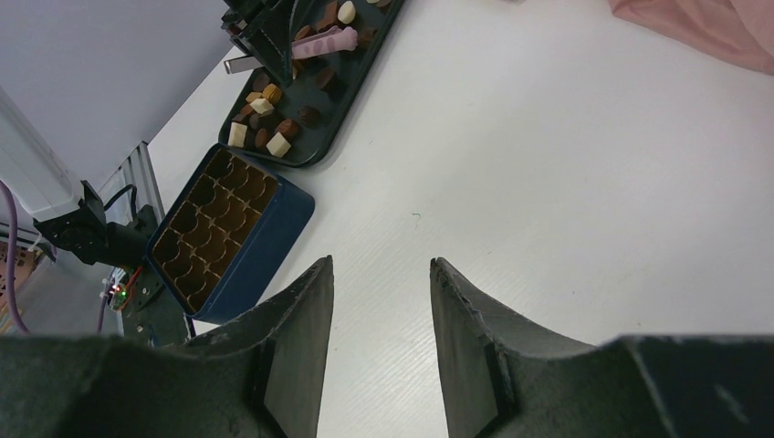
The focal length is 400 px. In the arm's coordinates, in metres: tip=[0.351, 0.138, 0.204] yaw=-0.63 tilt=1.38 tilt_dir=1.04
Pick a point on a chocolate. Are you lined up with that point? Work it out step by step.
Chocolate: at (308, 113)
Spot straight below the gripper: (505, 342)
Gap right in the image ≈ -0.216 m
Gap up in the image ≈ 0.314 m
Image right, in the arm's axes = (cos(yaw), sin(yaw)) = (cos(-0.63), sin(-0.63)) = (0.808, -0.589)
Image up, in the arm's axes = (-sin(yaw), cos(yaw)) = (0.589, 0.808)
Move = gap right × image right + gap up × image up = -0.216 × (0.808, -0.589) + 0.314 × (0.589, 0.808) = (0.010, 0.381) m
New position = tip + move = (0.351, 0.138) + (0.010, 0.381) = (0.361, 0.519) m
Distance to move = √(0.010² + 0.381²) = 0.381 m
Lined up (within 0.02 m)? 0.381 ≥ 0.02, so no
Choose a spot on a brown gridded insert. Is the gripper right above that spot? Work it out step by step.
Brown gridded insert: at (221, 209)
Spot straight below the gripper: (505, 342)
Gap right in the image ≈ -0.329 m
Gap up in the image ≈ 0.190 m
Image right, in the arm's axes = (cos(yaw), sin(yaw)) = (cos(-0.63), sin(-0.63)) = (0.808, -0.589)
Image up, in the arm's axes = (-sin(yaw), cos(yaw)) = (0.589, 0.808)
Move = gap right × image right + gap up × image up = -0.329 × (0.808, -0.589) + 0.190 × (0.589, 0.808) = (-0.154, 0.347) m
New position = tip + move = (0.351, 0.138) + (-0.154, 0.347) = (0.197, 0.485) m
Distance to move = √((-0.154)² + 0.347²) = 0.380 m
Lined up (within 0.02 m)? 0.380 ≥ 0.02, so no
